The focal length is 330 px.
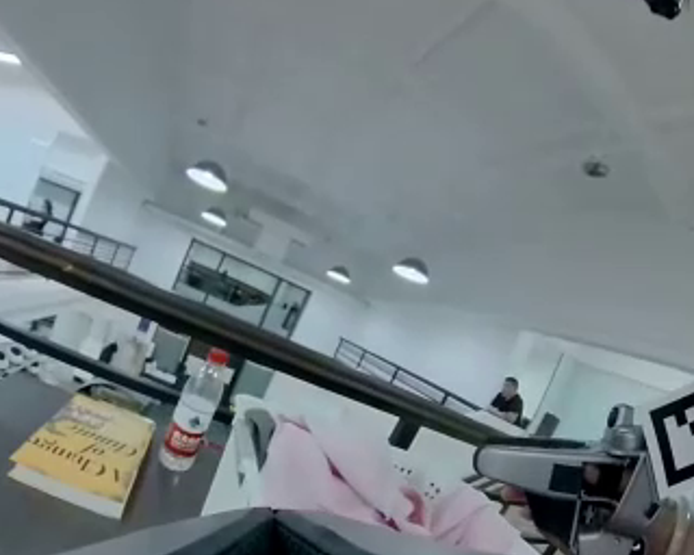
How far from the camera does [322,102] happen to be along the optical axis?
3.747 m

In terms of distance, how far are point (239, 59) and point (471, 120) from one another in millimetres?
2477

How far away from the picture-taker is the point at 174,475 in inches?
16.61

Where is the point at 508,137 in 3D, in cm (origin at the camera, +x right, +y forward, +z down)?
(170.3, 340.4, -148.5)

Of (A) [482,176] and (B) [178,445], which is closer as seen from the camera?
(B) [178,445]

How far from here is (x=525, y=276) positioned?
4649mm

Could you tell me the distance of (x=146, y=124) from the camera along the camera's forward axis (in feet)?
13.003

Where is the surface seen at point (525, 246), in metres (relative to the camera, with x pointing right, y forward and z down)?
(2.466, 4.531, -0.491)

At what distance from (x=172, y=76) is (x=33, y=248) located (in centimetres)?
412.8

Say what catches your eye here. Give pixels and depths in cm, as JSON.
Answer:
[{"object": "laundry", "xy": [387, 471], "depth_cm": 33.7}]

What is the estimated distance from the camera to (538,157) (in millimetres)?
3403

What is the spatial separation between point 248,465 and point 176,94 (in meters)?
4.887

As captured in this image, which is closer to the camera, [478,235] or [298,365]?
[298,365]

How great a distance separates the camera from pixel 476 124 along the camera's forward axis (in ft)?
11.249

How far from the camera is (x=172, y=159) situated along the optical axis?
17.371 ft

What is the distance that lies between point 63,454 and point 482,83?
12.321ft

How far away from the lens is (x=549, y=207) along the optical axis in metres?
3.947

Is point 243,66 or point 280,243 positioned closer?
point 243,66
